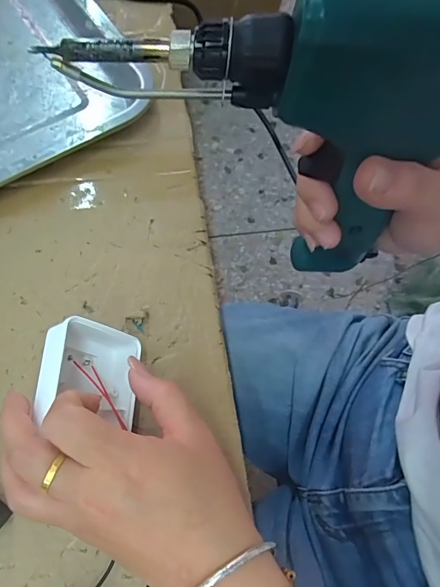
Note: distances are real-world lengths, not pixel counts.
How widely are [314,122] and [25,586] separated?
27.8 centimetres

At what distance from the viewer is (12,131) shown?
0.32 metres

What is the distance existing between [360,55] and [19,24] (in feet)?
1.17

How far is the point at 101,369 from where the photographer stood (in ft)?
0.76

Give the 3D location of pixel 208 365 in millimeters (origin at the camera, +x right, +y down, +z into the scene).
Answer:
(-9, 50, 256)

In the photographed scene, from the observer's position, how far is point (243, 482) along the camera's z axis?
0.23 metres

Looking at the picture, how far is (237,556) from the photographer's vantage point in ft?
0.53

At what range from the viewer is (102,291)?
268 millimetres

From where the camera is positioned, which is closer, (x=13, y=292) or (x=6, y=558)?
(x=6, y=558)

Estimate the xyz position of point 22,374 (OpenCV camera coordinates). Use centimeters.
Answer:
(-13.1, 5.5, 23.4)

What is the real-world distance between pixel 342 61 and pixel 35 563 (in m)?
0.28

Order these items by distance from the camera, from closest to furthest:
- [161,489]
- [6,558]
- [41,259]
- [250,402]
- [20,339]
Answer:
1. [161,489]
2. [6,558]
3. [20,339]
4. [41,259]
5. [250,402]

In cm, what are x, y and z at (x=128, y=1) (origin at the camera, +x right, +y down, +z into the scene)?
(-9.3, -26.9, 40.7)

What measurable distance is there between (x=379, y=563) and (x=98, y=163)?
38.9 cm

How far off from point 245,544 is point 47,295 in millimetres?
199

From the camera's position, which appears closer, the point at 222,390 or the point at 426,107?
the point at 426,107

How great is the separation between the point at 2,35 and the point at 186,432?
398mm

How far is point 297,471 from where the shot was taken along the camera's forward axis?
16.15 inches

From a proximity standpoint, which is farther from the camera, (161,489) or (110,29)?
(110,29)

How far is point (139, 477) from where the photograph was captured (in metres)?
0.16

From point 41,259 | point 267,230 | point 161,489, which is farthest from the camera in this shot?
point 267,230

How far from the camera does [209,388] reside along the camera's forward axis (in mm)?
248

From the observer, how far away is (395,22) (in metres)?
0.17
